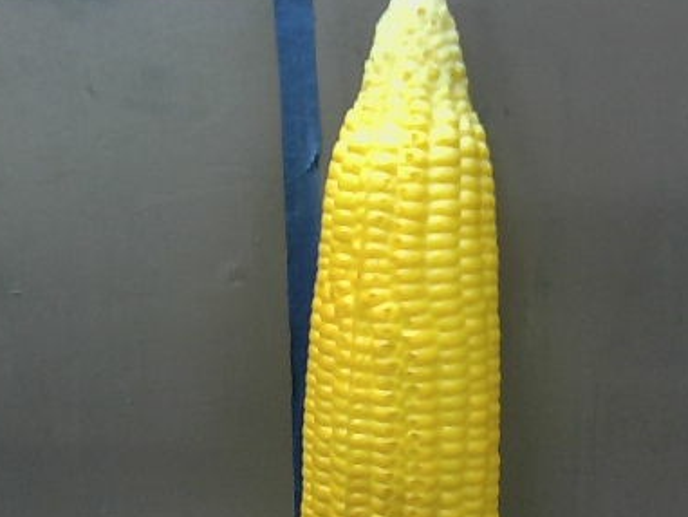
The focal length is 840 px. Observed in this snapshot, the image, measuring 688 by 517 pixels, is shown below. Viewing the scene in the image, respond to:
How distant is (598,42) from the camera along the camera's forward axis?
0.699 ft

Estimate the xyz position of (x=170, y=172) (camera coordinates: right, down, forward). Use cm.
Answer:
(-4.8, -2.4, 23.5)

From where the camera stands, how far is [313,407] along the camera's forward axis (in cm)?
20.9

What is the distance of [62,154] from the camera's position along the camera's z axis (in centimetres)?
23.8

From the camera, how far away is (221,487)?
0.253m

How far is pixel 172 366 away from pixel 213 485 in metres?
0.039

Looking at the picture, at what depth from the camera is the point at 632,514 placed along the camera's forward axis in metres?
0.237

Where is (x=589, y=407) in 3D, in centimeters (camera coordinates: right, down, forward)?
(6.9, 4.2, 23.2)

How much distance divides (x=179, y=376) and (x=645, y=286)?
0.442ft

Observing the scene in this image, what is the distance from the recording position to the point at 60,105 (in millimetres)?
236

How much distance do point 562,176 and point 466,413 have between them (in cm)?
7.0

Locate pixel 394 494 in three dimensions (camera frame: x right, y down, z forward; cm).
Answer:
(1.2, 5.6, 19.6)

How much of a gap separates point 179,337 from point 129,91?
7.1 centimetres

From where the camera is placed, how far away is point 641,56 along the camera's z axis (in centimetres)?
21.2

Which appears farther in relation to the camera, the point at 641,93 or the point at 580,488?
the point at 580,488

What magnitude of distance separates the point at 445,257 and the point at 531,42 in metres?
0.066

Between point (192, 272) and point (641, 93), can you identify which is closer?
point (641, 93)

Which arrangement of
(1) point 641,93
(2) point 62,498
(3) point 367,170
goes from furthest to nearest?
(2) point 62,498
(1) point 641,93
(3) point 367,170

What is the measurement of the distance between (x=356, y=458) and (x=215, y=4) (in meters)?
0.124

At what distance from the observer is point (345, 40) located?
0.728ft

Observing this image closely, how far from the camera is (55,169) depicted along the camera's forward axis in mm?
239

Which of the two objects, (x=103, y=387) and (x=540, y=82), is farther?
(x=103, y=387)

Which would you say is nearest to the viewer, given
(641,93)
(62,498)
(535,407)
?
(641,93)
